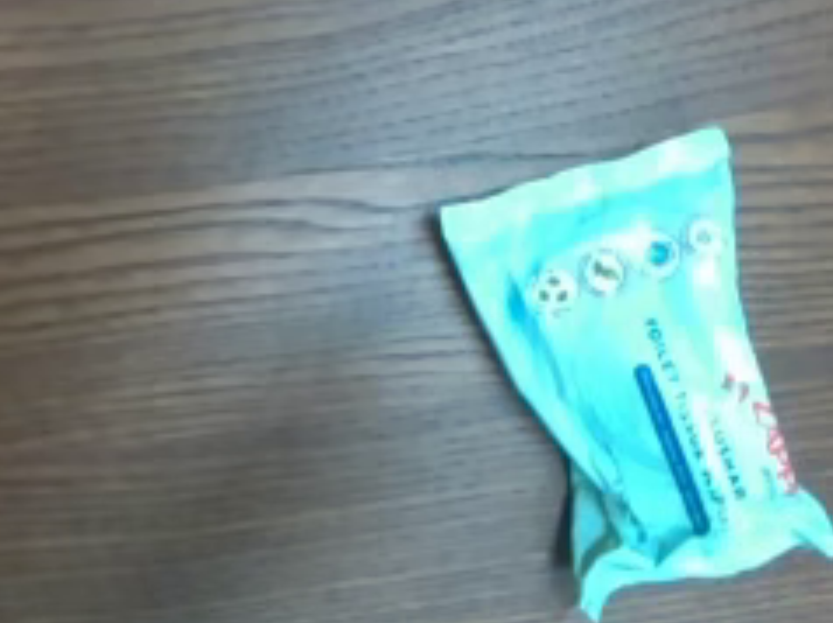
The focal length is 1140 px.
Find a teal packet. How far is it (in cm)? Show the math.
Pixel: (593, 250)
Edges: (579, 168), (696, 575)
Size in the image = √((696 − 579)² + (575 − 168)²) = 423 px
Actual size ≈ 12.0 cm
Distance = focal length × actual size ÷ size in the image = 1140 × 12.0 ÷ 423 = 32.3 cm
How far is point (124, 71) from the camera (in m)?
0.33
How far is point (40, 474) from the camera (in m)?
0.32
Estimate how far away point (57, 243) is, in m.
0.33
